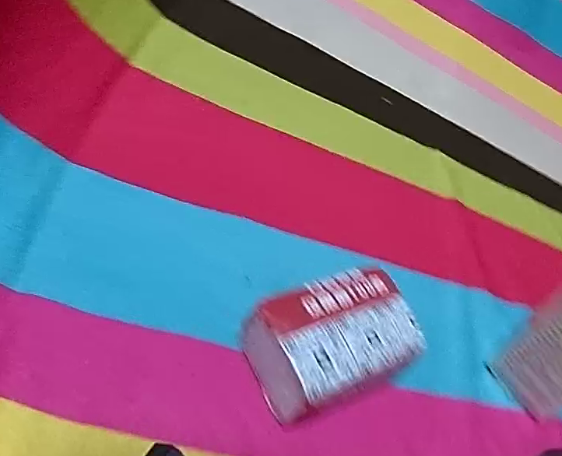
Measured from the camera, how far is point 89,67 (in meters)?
0.210

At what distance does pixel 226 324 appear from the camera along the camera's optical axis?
175 mm

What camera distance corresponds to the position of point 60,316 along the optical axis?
157 millimetres

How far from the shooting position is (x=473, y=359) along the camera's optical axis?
0.644 feet

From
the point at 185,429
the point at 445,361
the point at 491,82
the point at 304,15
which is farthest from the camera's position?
the point at 491,82

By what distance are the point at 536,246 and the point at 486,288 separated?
6.7 cm

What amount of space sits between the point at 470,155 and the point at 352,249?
0.136 m

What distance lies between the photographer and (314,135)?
25.5 centimetres

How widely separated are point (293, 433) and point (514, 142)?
27.6 cm

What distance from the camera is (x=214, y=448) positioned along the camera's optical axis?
0.144 metres

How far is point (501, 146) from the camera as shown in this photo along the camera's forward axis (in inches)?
12.48

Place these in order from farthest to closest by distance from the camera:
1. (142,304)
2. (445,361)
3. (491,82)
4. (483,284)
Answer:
(491,82), (483,284), (445,361), (142,304)

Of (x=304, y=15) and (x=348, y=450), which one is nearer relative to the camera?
(x=348, y=450)

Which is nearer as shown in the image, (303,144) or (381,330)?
(381,330)

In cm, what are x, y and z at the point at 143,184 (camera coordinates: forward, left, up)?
(20.0, 5.9, 2.0)

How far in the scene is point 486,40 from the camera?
1.198 feet

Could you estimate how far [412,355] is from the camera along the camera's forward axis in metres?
0.160

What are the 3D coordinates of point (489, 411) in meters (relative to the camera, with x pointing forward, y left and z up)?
(0.180, -0.089, -0.077)

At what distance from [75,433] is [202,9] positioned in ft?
0.768

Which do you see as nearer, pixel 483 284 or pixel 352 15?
pixel 483 284

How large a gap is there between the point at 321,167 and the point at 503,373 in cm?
13.3

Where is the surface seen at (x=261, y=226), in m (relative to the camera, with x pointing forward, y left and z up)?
(0.208, 0.009, 0.001)

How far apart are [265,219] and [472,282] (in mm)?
108
